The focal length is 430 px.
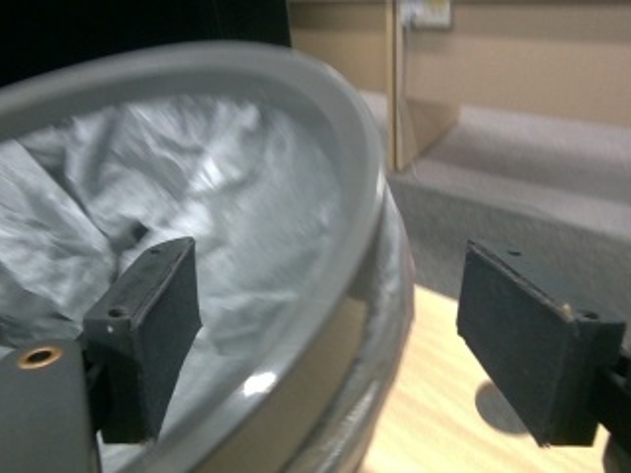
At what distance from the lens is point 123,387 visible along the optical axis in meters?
0.067

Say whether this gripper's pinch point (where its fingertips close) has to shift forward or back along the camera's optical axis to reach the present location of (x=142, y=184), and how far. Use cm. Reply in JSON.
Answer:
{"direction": "forward", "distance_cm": 12.0}

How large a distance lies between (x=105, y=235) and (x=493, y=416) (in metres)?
0.318

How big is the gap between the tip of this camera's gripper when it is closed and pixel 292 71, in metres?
0.107

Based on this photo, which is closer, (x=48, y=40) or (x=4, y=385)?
(x=4, y=385)

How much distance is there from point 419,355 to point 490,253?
1.085 feet

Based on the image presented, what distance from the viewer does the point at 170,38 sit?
1.139 metres

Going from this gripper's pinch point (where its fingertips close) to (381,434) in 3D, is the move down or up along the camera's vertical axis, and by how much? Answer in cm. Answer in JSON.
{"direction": "down", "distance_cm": 15.2}

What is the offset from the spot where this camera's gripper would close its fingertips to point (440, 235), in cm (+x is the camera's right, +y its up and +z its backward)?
(42.3, 1.0, -138.2)

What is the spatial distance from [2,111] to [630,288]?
1.468 meters

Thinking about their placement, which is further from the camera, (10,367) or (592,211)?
(592,211)

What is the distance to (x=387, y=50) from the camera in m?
1.587

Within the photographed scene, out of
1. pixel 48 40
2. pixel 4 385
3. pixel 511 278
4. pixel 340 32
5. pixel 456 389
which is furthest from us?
pixel 340 32

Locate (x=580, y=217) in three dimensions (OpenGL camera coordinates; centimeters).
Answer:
(89.1, 6.3, -149.5)

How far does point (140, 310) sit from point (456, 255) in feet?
4.675

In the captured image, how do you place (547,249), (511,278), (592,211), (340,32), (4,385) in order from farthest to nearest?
(340,32), (592,211), (547,249), (511,278), (4,385)

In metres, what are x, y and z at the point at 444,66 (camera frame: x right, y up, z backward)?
(0.444, 0.591, -1.510)

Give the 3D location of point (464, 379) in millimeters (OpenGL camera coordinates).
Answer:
(127, -123, -376)

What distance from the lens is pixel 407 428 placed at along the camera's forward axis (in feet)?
1.140

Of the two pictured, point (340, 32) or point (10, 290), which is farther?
point (340, 32)

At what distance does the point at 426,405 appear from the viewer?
0.361 meters

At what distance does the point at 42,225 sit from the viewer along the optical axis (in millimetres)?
220

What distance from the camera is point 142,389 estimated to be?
2.68 inches

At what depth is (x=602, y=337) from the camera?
6.7 centimetres

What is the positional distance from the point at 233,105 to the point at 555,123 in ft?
7.250

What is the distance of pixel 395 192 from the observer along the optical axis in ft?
5.678

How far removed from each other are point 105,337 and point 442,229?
1527 mm
